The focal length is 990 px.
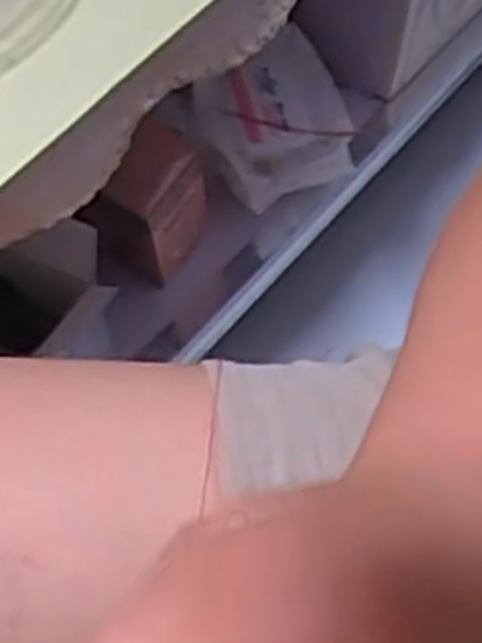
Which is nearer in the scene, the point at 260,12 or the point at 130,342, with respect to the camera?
the point at 260,12

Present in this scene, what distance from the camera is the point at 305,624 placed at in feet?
0.56

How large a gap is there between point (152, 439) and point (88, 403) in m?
0.03

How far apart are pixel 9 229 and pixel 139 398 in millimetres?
138

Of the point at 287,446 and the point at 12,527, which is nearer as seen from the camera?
the point at 12,527

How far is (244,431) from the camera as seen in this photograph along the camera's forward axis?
410 millimetres

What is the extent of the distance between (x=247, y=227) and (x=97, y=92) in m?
0.40

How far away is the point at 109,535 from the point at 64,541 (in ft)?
0.06

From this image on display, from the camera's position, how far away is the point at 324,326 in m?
1.00

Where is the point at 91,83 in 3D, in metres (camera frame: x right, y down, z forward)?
(-0.073, -0.117, 0.495)

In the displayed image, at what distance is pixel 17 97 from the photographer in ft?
1.63

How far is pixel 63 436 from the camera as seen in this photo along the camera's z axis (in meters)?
0.39

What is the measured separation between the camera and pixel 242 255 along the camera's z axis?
2.895ft

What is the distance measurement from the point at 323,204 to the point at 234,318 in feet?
0.44

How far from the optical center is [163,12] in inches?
20.37

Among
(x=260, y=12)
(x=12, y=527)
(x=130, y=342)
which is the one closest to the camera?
(x=12, y=527)

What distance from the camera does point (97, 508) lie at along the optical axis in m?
0.38

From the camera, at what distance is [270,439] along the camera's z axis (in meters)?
0.41

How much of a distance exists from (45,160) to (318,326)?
1.776ft

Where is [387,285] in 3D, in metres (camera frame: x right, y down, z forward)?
(0.159, -0.039, 1.062)

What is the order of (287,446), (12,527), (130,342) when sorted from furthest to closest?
(130,342)
(287,446)
(12,527)

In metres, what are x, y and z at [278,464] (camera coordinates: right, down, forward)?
(0.016, 0.058, 0.399)
